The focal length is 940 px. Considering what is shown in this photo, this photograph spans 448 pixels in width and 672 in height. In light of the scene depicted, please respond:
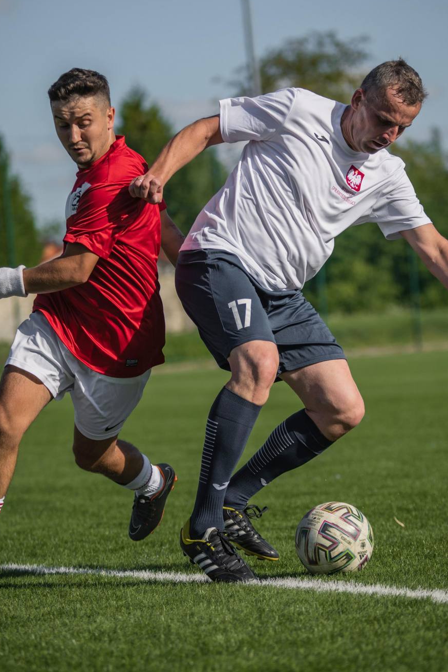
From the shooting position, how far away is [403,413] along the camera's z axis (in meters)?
11.3

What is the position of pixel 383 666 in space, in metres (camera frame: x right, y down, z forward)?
(0.45, 0.92, 2.68)

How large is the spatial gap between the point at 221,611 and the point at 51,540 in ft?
6.45

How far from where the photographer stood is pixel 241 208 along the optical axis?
404 centimetres

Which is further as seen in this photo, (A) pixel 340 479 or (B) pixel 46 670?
(A) pixel 340 479

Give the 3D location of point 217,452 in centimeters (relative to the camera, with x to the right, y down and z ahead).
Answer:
(-3, 47, 386)

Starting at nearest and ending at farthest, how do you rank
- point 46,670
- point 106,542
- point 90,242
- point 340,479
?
point 46,670
point 90,242
point 106,542
point 340,479

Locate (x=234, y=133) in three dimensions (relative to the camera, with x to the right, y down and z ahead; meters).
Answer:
(0.04, -0.87, 4.00)

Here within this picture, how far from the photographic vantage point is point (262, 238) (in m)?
4.01

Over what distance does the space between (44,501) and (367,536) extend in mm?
3047

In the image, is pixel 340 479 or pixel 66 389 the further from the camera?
pixel 340 479

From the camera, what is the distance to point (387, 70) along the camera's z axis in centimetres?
387

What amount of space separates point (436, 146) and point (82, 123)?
68.3 m

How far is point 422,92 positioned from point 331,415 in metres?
1.44

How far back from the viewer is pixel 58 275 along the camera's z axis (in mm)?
3759

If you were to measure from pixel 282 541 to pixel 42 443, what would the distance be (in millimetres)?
5948

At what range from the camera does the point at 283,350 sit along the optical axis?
4113 mm

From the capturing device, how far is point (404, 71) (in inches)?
153

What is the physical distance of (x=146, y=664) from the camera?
280 cm

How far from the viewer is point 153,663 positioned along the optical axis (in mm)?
2804

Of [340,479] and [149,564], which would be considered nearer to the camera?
[149,564]

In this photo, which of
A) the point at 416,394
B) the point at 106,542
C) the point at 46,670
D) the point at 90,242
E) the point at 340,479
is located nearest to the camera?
the point at 46,670

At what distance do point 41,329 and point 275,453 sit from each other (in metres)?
1.20
